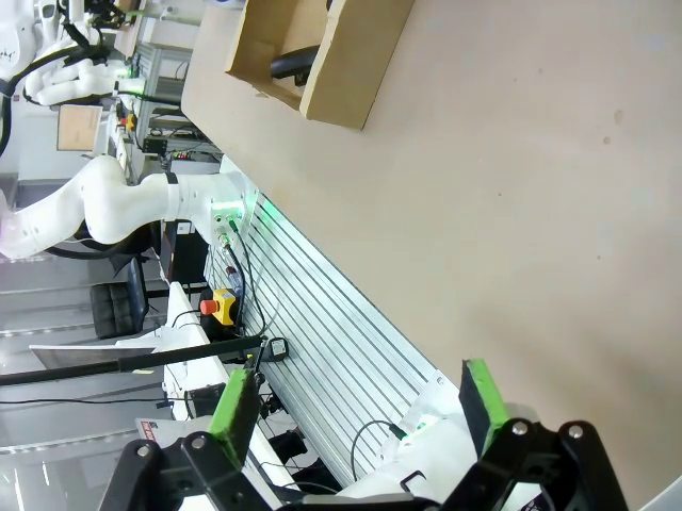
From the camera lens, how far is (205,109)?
2.604ft

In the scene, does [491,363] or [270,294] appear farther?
[270,294]

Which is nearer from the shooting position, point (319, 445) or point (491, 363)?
point (491, 363)

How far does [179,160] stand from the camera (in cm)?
231.6

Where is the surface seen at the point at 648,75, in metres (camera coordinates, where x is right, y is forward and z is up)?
(0.230, 0.198, 0.141)

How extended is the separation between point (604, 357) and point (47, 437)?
3650 mm

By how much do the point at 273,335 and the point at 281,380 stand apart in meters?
0.11

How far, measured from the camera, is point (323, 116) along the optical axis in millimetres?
388

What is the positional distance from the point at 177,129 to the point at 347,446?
93.44 inches

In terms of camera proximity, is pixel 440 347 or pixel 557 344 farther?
pixel 440 347

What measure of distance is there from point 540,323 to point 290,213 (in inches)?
14.97

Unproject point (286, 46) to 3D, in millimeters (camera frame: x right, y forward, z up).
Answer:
(-86, 536, 341)

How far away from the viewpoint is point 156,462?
8.7cm

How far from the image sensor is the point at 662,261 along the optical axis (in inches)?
8.29

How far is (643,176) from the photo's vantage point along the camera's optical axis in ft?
0.71

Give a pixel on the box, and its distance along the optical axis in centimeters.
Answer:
(341,64), 35.9 centimeters

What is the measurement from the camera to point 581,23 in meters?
0.23

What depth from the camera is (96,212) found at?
2.237 ft
